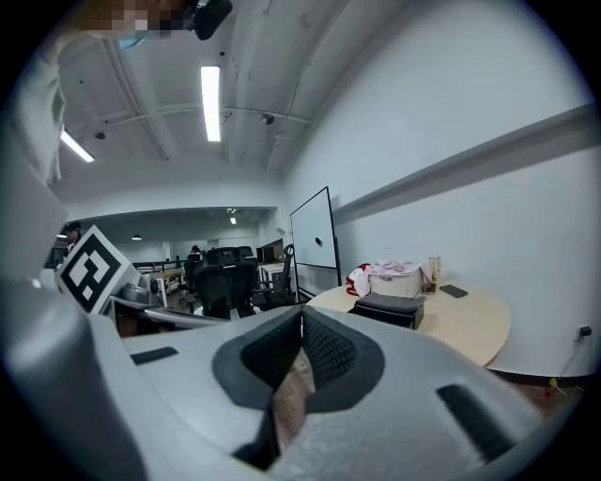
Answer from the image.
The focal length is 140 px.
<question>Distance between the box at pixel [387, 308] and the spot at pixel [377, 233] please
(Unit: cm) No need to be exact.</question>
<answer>approx 96 cm</answer>
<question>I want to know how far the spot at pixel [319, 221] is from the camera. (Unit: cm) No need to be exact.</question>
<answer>Close to 165 cm.</answer>
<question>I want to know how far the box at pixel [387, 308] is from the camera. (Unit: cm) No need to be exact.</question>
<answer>Maybe 42 cm.</answer>
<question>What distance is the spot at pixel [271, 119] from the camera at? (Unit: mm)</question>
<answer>The camera is 1610 mm from the spot at pixel [271, 119].</answer>
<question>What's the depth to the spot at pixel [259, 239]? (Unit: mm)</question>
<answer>The camera is 5000 mm from the spot at pixel [259, 239].</answer>
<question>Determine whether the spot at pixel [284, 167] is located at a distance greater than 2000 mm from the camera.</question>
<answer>yes</answer>
